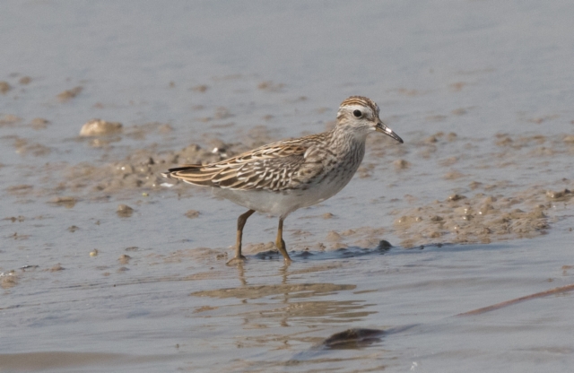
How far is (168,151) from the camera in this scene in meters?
12.0

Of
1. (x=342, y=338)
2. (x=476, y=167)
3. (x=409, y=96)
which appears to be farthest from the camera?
(x=409, y=96)

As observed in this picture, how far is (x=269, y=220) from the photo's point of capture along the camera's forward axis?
10219mm

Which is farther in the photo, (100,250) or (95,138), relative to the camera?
(95,138)

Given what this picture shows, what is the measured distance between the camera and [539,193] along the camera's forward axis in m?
9.93

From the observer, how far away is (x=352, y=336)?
256 inches

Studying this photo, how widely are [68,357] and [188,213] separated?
3.70 metres

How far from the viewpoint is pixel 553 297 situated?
7113 millimetres

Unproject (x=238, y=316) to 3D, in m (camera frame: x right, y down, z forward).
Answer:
(-0.35, 0.94, 7.32)

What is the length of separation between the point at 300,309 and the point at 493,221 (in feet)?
8.78

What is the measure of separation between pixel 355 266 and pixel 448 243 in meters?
0.99

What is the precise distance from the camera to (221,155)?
38.1ft

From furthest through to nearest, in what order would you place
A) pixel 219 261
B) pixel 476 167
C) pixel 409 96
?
pixel 409 96 > pixel 476 167 > pixel 219 261

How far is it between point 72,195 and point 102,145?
1636 millimetres

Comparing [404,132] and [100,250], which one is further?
[404,132]

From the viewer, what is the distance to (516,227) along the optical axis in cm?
908

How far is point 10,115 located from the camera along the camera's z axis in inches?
531

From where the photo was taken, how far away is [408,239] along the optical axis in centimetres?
912

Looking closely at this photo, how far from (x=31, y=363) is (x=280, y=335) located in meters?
1.64

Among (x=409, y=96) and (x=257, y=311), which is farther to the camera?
(x=409, y=96)

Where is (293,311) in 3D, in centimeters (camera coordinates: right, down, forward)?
(5, 91, 741)

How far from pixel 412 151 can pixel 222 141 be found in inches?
90.1

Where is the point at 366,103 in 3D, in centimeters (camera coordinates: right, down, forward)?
(73, -76, 934)
